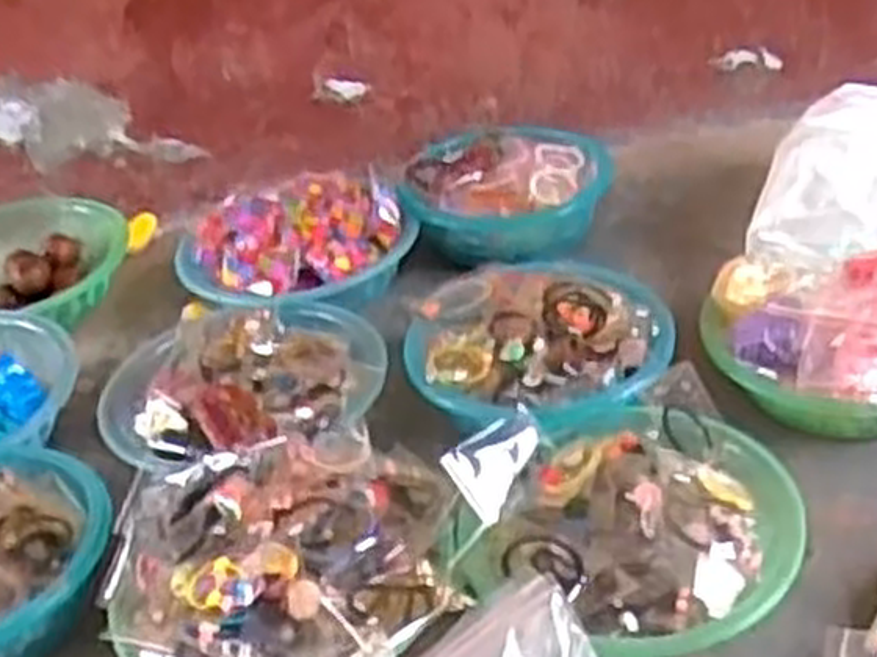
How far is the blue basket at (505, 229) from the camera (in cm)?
130.7
